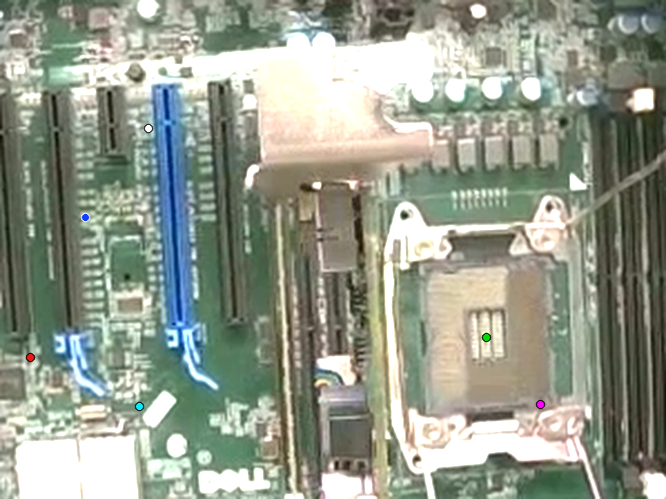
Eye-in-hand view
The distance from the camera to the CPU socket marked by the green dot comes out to 13.2 inches.
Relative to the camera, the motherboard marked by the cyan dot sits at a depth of 12.9 inches.
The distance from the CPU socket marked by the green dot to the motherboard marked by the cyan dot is 5.3 inches.
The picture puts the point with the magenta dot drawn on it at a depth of 13.3 inches.
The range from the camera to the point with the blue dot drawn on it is 12.9 inches.
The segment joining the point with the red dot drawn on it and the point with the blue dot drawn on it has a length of 2.2 inches.
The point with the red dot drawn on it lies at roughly 12.8 inches from the camera.
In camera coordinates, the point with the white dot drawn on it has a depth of 13.0 inches.
